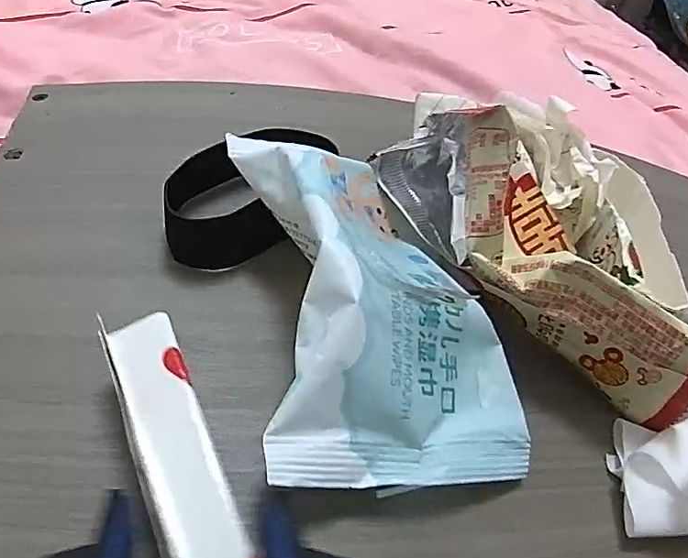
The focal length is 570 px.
Looking at this photo, what's the depth of the surface at (x=177, y=93) in mm? Number only. 244
From this vantage point, how far off is the surface at (x=120, y=459) in mm? Number only. 124
the surface at (x=324, y=263) or the surface at (x=376, y=191) nearer to camera surface at (x=324, y=263)
